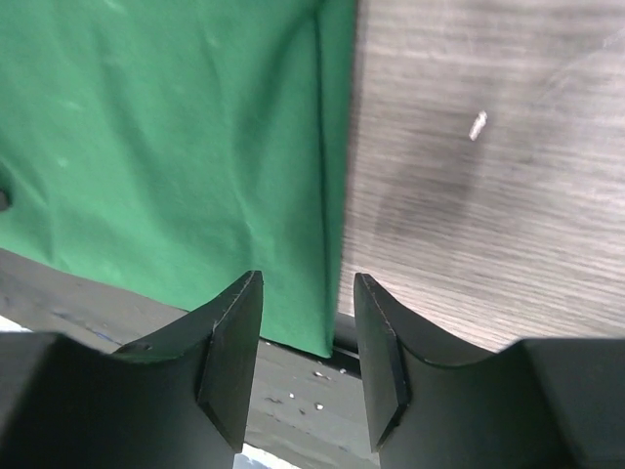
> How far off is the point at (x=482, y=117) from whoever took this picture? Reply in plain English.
The point at (x=482, y=117) appears at a camera distance of 12.1 cm.
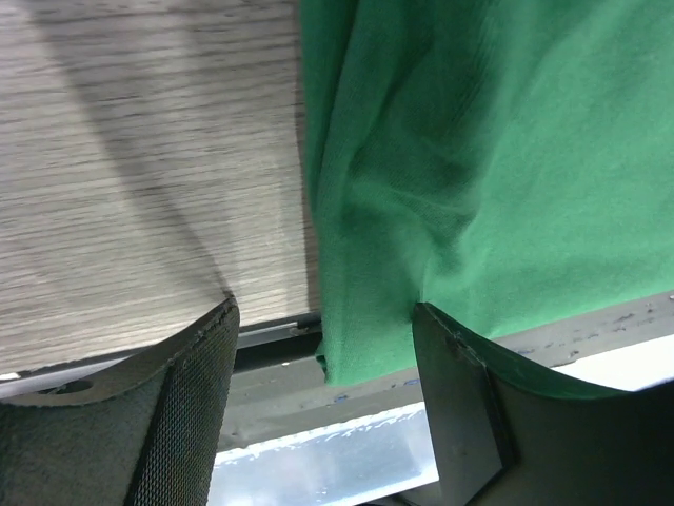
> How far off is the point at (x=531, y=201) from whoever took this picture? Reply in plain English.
The point at (x=531, y=201) appears at a camera distance of 13.3 cm.
